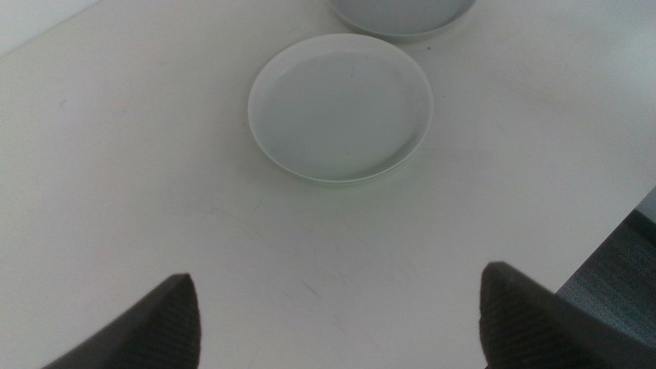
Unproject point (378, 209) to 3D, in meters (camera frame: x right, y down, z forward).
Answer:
(0.050, 0.024, 0.451)

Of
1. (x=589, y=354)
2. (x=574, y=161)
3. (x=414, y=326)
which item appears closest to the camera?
(x=589, y=354)

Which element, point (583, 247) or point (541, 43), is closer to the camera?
point (583, 247)

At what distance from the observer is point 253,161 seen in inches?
19.02

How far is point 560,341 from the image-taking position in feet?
0.27

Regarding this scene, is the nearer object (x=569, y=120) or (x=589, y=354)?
(x=589, y=354)

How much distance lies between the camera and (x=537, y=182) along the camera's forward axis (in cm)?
45.6

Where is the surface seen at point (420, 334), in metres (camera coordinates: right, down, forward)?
(0.078, 0.126, 0.391)

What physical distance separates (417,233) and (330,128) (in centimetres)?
14.3

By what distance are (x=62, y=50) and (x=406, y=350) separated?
1.744 feet

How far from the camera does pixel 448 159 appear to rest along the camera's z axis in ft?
1.56

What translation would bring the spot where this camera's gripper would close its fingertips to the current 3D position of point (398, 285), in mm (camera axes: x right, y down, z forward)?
(59, 58, 294)

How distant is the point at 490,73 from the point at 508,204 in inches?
6.64

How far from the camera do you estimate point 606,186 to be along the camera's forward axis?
45.0 centimetres

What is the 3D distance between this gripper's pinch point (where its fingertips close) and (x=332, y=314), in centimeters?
29.6

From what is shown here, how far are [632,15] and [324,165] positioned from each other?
1.401ft

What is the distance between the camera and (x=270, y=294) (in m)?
0.41

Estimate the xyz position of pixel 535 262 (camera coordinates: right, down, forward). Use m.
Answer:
(0.186, 0.070, 0.416)

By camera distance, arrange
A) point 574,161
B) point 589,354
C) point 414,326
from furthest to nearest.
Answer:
point 574,161
point 414,326
point 589,354

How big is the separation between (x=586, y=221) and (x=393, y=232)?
179 millimetres

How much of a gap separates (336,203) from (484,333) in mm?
341

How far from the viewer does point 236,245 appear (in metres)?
0.44

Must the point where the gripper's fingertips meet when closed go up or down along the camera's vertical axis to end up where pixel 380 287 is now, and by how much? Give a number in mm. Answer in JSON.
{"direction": "down", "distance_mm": 60}

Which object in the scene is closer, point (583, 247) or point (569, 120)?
point (583, 247)

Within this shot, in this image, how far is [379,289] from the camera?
0.41 meters

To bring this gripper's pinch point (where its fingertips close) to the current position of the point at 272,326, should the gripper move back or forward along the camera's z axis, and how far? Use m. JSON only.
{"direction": "forward", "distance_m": 0.282}

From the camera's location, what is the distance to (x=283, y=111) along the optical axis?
1.658 ft
